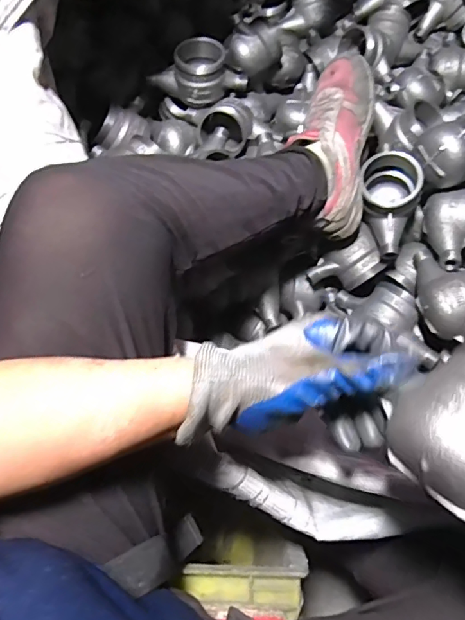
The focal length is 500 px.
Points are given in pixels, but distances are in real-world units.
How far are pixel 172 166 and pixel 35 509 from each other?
28.8cm

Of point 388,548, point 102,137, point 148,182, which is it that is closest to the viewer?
point 148,182

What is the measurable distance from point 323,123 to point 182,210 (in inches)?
11.05

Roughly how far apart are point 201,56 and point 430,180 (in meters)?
0.394

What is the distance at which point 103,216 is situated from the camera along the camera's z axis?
337 mm

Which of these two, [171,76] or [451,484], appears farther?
[171,76]

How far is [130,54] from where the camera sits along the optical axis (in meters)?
0.776

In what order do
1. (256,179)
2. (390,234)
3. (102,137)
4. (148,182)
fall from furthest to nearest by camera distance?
(102,137) → (390,234) → (256,179) → (148,182)

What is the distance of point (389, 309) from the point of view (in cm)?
66.7

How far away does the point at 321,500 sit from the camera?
1.688ft

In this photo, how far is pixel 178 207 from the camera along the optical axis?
0.405 m

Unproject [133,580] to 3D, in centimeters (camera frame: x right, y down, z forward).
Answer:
(-6.5, 17.7, 32.6)

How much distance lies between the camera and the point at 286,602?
1.530 ft

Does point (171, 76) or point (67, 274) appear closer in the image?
point (67, 274)

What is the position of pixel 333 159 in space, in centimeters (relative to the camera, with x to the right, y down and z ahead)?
(11.8, -17.5, 58.0)

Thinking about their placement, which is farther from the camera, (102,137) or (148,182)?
(102,137)

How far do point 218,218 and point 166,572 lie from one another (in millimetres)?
287

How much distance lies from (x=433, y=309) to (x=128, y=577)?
0.464 meters

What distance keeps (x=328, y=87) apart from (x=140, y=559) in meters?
0.558

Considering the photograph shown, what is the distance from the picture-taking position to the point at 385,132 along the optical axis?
28.89 inches

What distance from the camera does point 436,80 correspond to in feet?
2.479

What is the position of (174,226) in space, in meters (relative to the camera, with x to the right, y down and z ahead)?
(-0.046, -0.066, 0.393)

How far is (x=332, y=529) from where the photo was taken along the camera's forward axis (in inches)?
18.77
